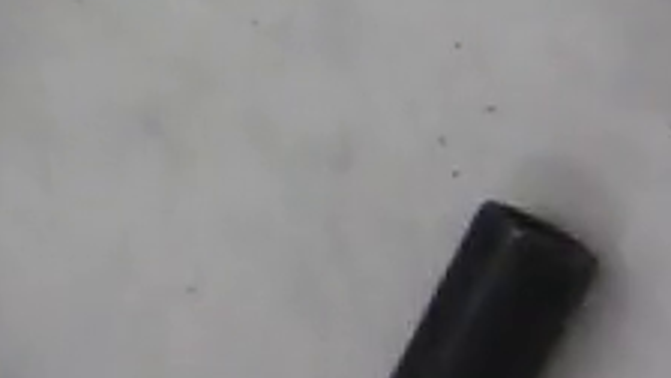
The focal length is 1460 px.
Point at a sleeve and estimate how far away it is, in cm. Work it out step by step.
Pixel: (492, 337)
Edges: (427, 310), (544, 371)
Apparent size = √((544 − 427)² + (371 − 310)²) = 132 px
True size ≈ 1.8 cm
Depth = focal length × true size ÷ apparent size = 1460 × 1.8 ÷ 132 = 19.9 cm
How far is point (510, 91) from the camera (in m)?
0.207
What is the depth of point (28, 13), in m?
0.237
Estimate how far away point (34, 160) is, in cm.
23.5
